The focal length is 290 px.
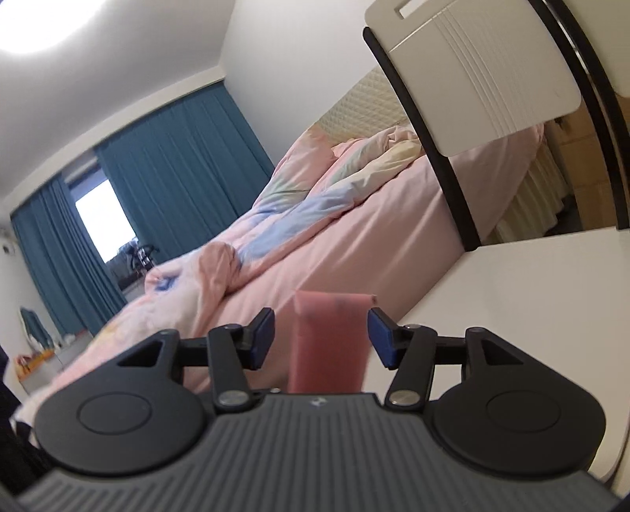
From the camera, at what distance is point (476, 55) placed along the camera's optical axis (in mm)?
334

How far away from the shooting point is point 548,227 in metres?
0.711

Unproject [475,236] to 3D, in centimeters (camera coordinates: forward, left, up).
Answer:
(51.7, -30.6, 1.4)

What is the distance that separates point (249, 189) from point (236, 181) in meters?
0.167

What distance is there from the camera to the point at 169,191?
107.83 inches

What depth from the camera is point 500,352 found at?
0.071m

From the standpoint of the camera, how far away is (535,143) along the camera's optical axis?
2.475ft

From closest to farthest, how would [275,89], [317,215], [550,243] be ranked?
1. [550,243]
2. [317,215]
3. [275,89]

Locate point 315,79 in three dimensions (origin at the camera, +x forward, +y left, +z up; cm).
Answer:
(188.3, 3.0, 119.2)

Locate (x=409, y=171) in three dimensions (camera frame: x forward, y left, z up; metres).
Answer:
(0.622, -0.201, 0.164)

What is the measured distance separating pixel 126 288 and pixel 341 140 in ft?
8.288

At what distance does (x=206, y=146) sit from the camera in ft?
9.661

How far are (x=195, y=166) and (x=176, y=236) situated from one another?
0.773m

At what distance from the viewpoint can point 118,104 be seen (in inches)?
91.76

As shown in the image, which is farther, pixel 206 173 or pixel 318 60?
pixel 206 173

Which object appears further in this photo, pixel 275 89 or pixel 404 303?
pixel 275 89

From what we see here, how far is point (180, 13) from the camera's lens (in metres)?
1.742

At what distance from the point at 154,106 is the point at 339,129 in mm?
2260

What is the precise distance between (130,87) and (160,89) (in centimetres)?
44.3

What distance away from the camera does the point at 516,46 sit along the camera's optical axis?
273 mm

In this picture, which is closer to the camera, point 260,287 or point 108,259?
point 260,287

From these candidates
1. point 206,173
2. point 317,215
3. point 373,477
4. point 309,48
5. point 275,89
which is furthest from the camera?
point 206,173

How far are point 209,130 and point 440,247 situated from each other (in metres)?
3.140
